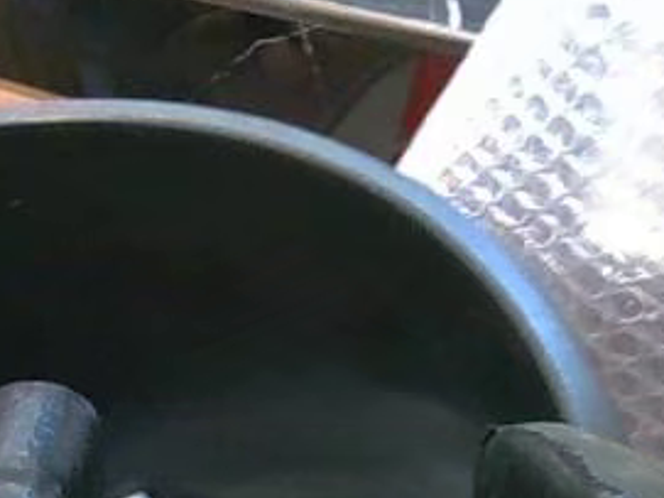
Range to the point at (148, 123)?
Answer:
Depth: 0.271 m.
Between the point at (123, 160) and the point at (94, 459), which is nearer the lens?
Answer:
That would be the point at (94, 459).
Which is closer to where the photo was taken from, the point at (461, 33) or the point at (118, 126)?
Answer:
The point at (118, 126) is nearer.
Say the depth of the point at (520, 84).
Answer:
I'd say 0.257 m.
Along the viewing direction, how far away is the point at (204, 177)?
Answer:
The point at (204, 177) sits about 0.269 m away.
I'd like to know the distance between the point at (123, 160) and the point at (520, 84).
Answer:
Approximately 0.110 m.
